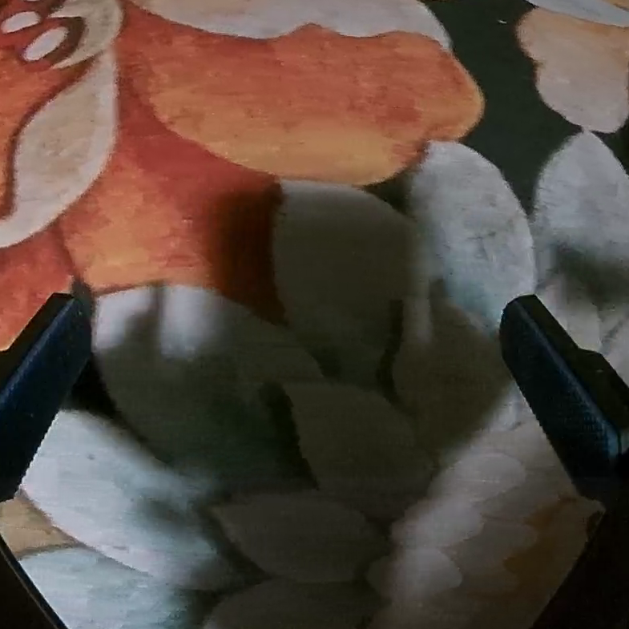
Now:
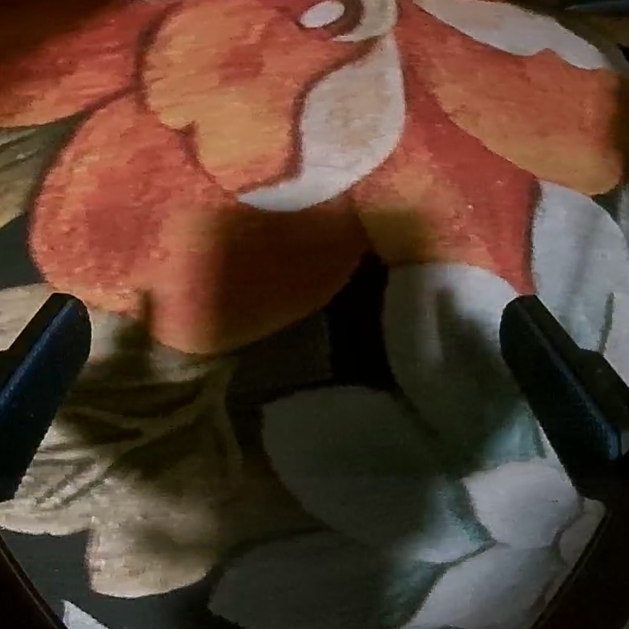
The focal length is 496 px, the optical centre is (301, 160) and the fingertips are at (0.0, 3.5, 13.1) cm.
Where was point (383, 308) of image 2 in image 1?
[94, 335]
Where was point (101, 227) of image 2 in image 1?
out of view
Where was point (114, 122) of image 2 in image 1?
out of view
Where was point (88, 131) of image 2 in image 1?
out of view
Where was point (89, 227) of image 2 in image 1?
out of view
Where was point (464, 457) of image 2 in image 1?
[203, 485]
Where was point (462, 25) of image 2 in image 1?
[198, 20]
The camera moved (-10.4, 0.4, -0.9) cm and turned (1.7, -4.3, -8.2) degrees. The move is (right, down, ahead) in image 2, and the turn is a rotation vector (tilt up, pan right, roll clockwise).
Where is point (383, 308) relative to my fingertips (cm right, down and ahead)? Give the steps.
Match in image 1: (94, 335)
Lens distortion: too large to triangulate
Estimated depth ~ 17.7 cm
Right of the camera ~ 3.1 cm
Down from the camera ~ 5.5 cm
From the fingertips = (right, down, depth) - fingertips = (3.1, 5.5, 17.7) - (0.0, 3.5, 13.1) = (3.1, 2.0, 4.6) cm
Would closing now pinch that exact spot? no
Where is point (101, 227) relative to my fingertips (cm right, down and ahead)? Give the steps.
Match in image 1: out of view, so can't triangulate
Estimated depth ~ 16.8 cm
Right of the camera ~ -7.2 cm
Down from the camera ~ 2.4 cm
From the fingertips = (right, down, depth) - fingertips = (-7.2, 2.4, 16.8) - (0.0, 3.5, 13.1) = (-7.2, -1.1, 3.7) cm
Would closing now pinch that exact spot? no
